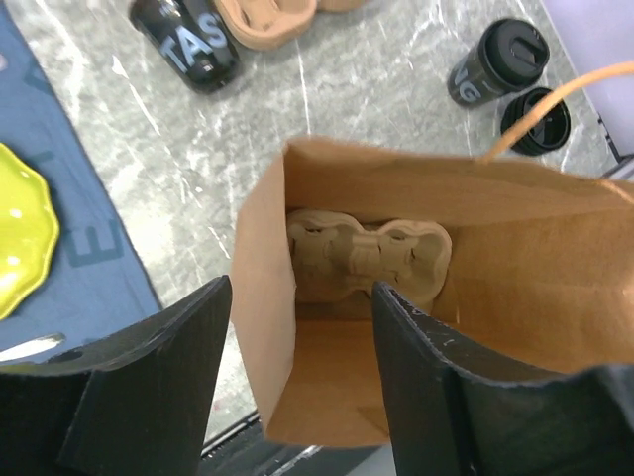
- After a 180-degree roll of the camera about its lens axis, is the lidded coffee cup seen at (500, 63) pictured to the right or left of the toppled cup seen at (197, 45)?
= left
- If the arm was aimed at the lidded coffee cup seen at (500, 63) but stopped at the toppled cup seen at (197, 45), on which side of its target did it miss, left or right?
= left
